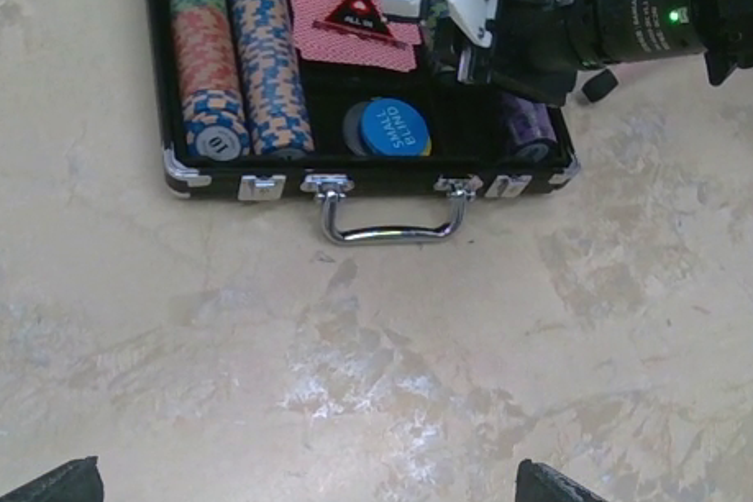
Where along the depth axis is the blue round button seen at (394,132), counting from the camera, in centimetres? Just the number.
49.9
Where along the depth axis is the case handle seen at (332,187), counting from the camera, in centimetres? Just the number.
45.9
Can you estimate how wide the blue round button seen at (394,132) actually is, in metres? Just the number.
0.050
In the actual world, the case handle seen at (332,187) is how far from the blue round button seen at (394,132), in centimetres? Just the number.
7.7
